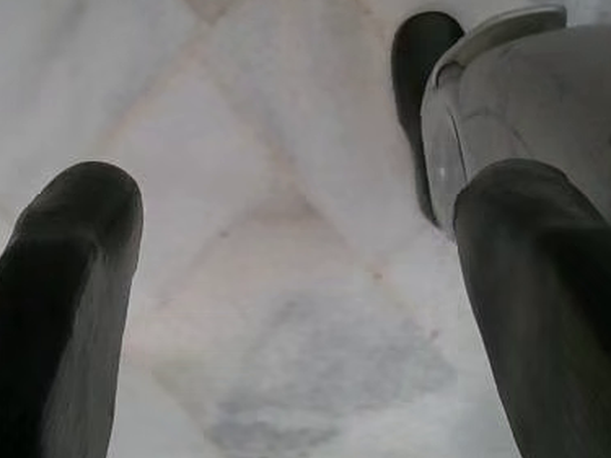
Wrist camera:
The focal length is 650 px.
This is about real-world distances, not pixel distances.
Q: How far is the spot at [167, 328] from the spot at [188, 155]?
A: The distance of the spot at [167, 328] from the spot at [188, 155] is about 17.3 cm.
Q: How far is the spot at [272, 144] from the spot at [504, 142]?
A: The distance of the spot at [272, 144] from the spot at [504, 142] is about 42.2 cm.
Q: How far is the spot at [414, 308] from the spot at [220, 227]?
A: The distance of the spot at [414, 308] from the spot at [220, 227] is about 19.2 cm.
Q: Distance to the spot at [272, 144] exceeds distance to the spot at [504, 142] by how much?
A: Measured from the camera, the spot at [272, 144] sits behind the spot at [504, 142] by 41.1 cm.
